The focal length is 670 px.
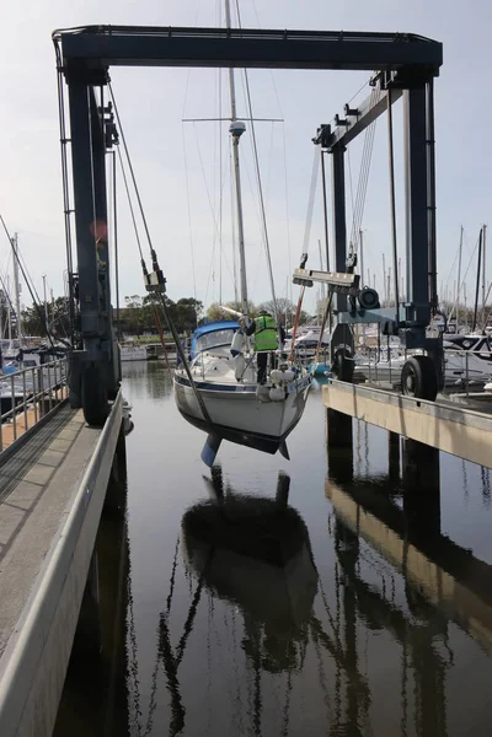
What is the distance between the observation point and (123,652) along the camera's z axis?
25.4 feet

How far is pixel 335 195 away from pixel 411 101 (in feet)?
17.9

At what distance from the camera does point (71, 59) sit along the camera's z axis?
40.3ft

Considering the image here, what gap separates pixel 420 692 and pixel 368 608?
7.10ft

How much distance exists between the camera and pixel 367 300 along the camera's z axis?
15430mm

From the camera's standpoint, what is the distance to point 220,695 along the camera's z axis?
22.4 feet

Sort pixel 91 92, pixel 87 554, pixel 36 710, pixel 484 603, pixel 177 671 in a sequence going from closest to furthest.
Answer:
pixel 36 710
pixel 87 554
pixel 177 671
pixel 484 603
pixel 91 92

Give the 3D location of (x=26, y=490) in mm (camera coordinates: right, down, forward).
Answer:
(-2354, 1312, 7176)

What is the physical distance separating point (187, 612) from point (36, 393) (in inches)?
209

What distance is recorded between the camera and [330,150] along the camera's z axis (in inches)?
736

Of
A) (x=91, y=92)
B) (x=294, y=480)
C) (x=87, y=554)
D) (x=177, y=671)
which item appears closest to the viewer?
(x=87, y=554)

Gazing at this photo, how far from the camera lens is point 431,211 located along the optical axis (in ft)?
44.2

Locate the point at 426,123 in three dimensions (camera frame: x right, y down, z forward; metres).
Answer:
(3.61, -4.91, 13.40)

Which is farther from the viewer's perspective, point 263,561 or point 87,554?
point 263,561

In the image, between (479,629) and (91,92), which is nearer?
(479,629)

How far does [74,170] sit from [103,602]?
7.75 metres

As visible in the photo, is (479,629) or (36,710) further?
(479,629)

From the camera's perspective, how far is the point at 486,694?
6602mm

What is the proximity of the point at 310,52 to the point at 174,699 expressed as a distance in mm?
11528

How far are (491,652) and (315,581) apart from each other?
3038 mm

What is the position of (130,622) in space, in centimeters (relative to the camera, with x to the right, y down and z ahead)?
(-149, 329, 866)

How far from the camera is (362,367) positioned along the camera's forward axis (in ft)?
81.6

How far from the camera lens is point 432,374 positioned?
12391 millimetres
